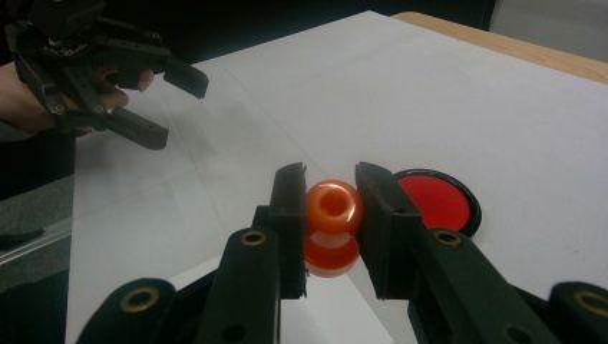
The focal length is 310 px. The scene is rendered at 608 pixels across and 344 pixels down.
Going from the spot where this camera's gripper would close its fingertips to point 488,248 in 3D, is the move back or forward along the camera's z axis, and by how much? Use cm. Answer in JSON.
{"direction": "forward", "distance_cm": 8.3}

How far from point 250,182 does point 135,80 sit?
145 mm

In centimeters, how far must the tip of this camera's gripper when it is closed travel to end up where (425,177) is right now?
14.3

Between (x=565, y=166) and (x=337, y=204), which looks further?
(x=565, y=166)

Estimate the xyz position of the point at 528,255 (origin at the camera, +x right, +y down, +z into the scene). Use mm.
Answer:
(137, 52, 189)

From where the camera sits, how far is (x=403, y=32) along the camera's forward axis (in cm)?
47.1

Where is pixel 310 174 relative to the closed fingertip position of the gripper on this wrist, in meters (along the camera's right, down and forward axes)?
(-0.003, -0.004, 0.153)

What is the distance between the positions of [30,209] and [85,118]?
55.53 inches

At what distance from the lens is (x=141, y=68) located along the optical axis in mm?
276

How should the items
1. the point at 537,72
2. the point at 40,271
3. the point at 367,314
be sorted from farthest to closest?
the point at 40,271 > the point at 537,72 > the point at 367,314

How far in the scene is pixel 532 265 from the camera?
0.18 meters

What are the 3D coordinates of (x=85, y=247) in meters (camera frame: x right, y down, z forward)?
(-0.164, 0.057, 0.233)

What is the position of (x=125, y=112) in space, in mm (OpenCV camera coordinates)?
(-132, -44, 231)

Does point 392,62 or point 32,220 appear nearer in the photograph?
point 392,62

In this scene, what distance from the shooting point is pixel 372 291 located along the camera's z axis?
7.25 inches

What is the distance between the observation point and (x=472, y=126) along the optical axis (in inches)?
11.36

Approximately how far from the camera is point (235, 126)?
332 millimetres

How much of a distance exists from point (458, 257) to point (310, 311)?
0.14 metres

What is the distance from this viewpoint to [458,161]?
257 mm

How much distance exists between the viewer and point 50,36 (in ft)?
0.70

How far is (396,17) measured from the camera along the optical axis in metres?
0.56

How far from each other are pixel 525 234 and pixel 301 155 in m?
0.18

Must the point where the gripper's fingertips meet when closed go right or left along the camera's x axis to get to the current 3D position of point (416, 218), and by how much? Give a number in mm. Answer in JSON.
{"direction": "right", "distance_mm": 17}

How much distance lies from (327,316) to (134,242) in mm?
153

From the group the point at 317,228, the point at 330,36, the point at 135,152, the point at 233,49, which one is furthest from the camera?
the point at 233,49

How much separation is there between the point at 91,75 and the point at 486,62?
0.41 metres
